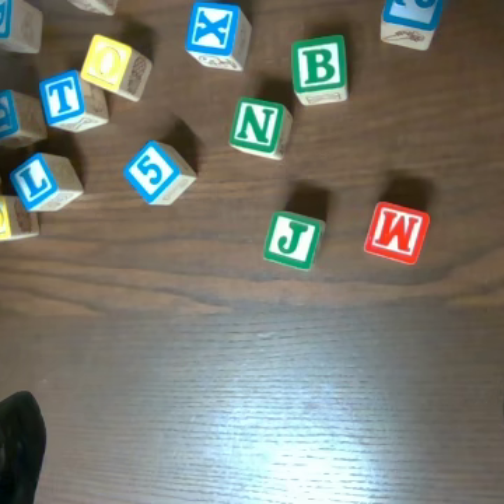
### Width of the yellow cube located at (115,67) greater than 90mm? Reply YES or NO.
NO

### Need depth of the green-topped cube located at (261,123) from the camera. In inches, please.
10.6in

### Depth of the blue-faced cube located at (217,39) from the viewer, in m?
0.272m

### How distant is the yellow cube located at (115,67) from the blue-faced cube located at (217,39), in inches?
2.7in

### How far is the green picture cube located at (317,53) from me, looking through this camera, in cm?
26.0cm

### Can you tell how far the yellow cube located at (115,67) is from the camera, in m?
0.289m

